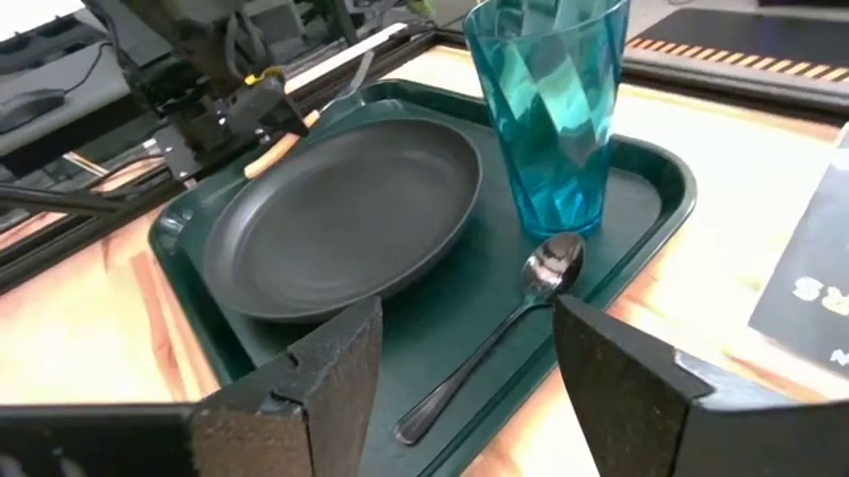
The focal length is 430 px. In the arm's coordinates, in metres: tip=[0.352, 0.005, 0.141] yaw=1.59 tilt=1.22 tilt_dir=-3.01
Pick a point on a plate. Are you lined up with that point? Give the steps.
Plate: at (353, 217)
Going straight down, the gripper lands: below the picture
Error right in the picture ≈ -0.129 m
Error up in the picture ≈ 0.250 m
Picture right, in the arm's axes = (cos(yaw), sin(yaw)) = (cos(1.59), sin(1.59)) = (-0.019, 1.000)
Picture up, in the arm's axes = (-sin(yaw), cos(yaw)) = (-1.000, -0.019)
Move = error right × picture right + error up × picture up = -0.129 × (-0.019, 1.000) + 0.250 × (-1.000, -0.019) = (-0.248, -0.134) m
Goal = tip + move = (0.352, 0.005) + (-0.248, -0.134) = (0.104, -0.129) m
Length of the move = √((-0.248)² + (-0.134)²) = 0.282 m
Lined up (within 0.02 m)? 0.282 ≥ 0.02, so no
